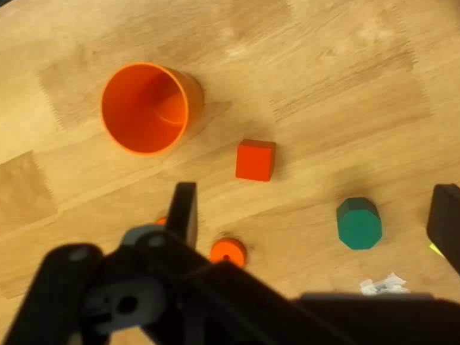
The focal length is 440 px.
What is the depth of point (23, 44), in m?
0.463
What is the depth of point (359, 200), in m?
0.410
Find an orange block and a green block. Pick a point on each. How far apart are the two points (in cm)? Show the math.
Orange block: pixel (254, 164), depth ≈ 40.2 cm
Green block: pixel (360, 229), depth ≈ 38.3 cm
Difference in the image plane ≈ 10.8 cm
Depth difference = 40.2 − 38.3 = 1.9 cm
Total distance = √(difference in the image plane² + depth difference²) = √(10.8² + 1.9²) = 11.0 cm
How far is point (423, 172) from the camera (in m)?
0.399
